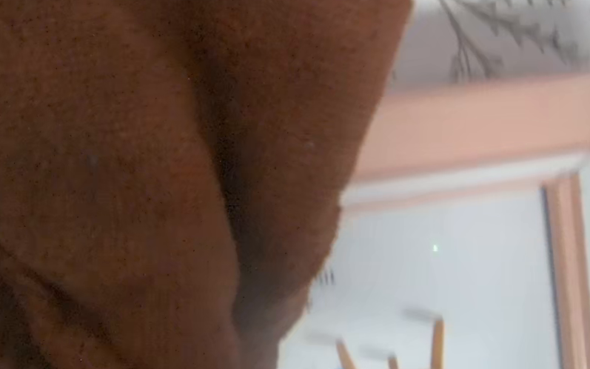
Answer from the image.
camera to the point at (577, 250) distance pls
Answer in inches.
5.6 in.

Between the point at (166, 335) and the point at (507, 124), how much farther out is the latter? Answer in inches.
2.7 in.

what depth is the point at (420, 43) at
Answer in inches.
4.9 in.

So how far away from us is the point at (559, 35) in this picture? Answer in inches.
5.4 in.

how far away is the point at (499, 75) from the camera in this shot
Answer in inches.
5.2 in.

